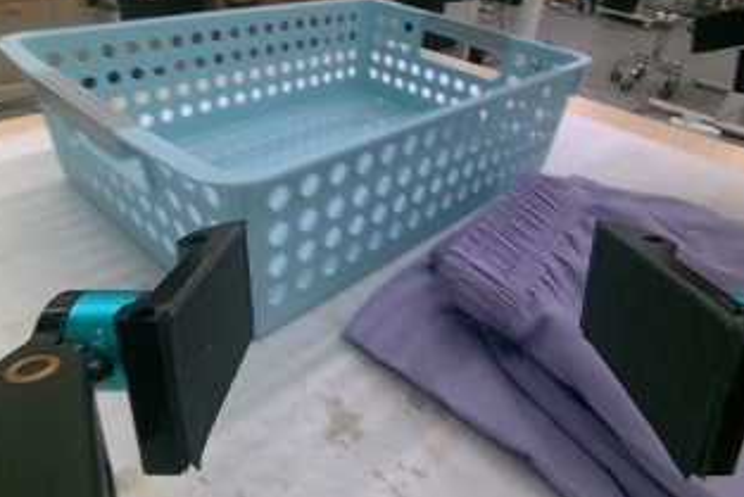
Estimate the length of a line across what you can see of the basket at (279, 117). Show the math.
Actual size ≈ 29.7 cm
Edge pixels: (82, 190), (549, 138)
Size in the image = sqrt((549 - 82)^2 + (190 - 138)^2) = 470 px
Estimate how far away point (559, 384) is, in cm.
19.6
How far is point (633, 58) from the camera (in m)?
2.928
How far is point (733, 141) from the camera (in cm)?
240.3
